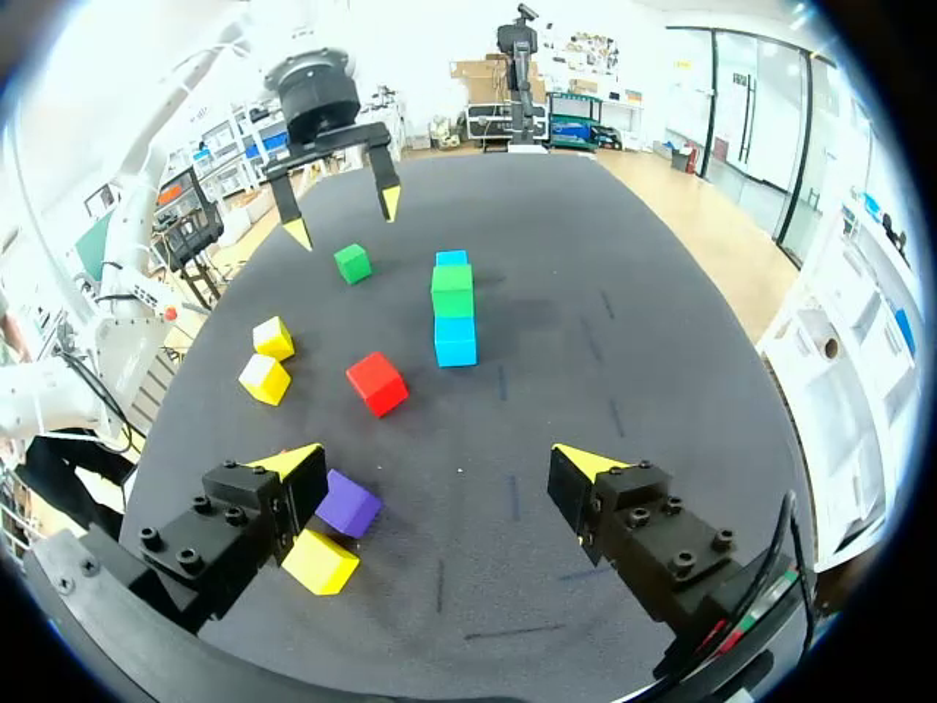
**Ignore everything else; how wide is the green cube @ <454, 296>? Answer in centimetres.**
Roughly 2.9 centimetres.

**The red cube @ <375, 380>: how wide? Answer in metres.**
It's about 0.031 metres across.

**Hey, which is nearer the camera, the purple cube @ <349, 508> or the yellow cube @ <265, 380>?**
The purple cube, it seems.

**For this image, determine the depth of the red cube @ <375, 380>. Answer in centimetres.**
Estimated at 21.0 centimetres.

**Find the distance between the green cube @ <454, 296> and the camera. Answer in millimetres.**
Depth: 222 millimetres.

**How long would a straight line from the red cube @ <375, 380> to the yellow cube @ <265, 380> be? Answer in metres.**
It's about 0.100 metres.

